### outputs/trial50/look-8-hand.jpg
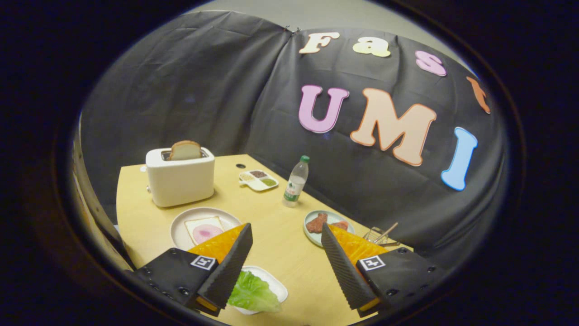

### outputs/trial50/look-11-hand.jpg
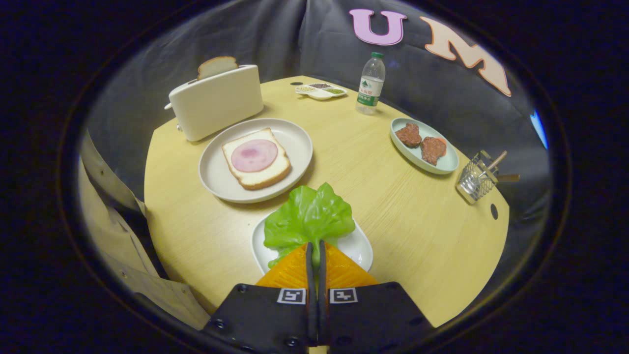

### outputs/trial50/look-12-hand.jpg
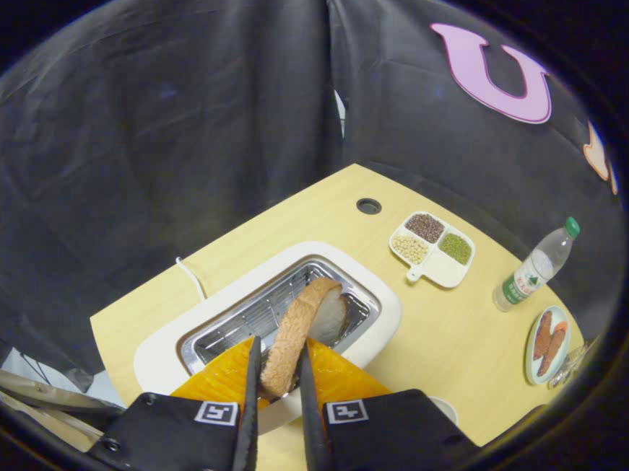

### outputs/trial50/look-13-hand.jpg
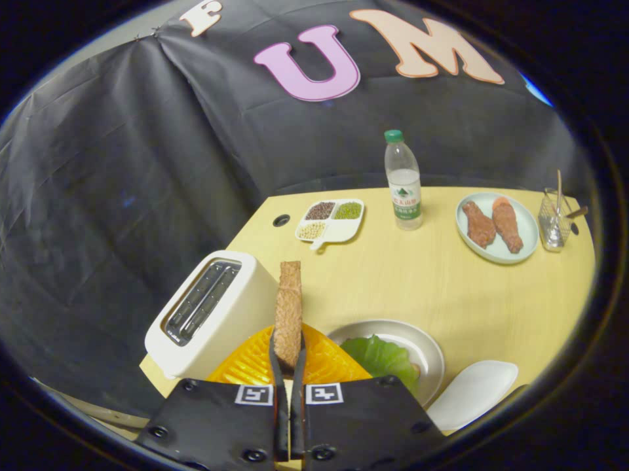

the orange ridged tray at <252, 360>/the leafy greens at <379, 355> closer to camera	orange ridged tray
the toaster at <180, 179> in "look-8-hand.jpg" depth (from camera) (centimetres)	31.7
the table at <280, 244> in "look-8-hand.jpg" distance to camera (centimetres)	37.9
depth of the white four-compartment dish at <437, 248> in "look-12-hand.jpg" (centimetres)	38.8
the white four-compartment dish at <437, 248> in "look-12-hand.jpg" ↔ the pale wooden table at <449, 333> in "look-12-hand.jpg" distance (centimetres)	17.1
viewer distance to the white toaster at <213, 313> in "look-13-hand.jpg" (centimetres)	19.8
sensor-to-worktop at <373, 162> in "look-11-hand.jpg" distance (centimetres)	30.3
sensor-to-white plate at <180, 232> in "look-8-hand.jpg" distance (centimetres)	26.3
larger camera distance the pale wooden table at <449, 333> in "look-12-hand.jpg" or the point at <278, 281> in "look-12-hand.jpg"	pale wooden table at <449, 333> in "look-12-hand.jpg"
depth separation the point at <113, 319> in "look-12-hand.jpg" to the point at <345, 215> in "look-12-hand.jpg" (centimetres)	21.1
